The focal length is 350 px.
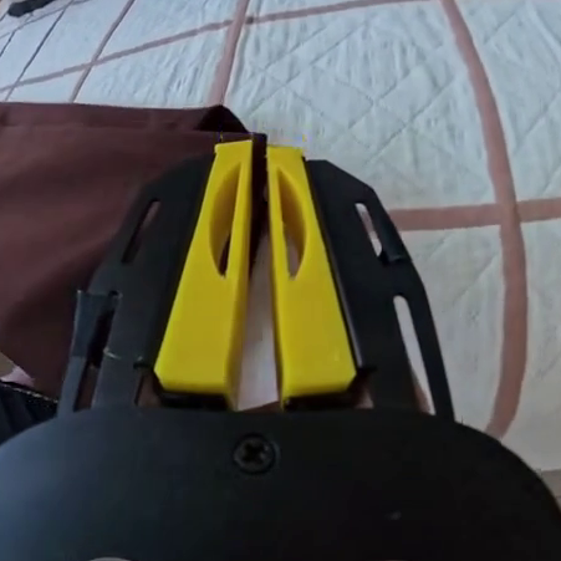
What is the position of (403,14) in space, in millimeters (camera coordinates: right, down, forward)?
(110, -217, 227)

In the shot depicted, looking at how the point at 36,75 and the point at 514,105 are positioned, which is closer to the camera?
the point at 514,105

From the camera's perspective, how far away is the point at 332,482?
51 millimetres

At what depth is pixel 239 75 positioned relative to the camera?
25.5cm

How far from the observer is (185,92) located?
0.265 m

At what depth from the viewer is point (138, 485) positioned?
0.156 feet

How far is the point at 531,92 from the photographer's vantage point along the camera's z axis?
18.2cm

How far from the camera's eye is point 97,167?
238mm

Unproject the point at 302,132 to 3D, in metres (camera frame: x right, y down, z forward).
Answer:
(0.016, -0.101, 0.225)

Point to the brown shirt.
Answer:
[39, 219]

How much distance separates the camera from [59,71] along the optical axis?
35.8 cm

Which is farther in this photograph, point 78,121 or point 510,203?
point 78,121

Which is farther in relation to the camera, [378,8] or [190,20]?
[190,20]

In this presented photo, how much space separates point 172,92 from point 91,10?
1.190 ft

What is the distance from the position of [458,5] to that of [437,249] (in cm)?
22.3

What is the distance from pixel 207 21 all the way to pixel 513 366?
398 mm

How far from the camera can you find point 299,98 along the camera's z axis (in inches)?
9.18

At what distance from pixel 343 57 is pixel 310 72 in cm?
3.0
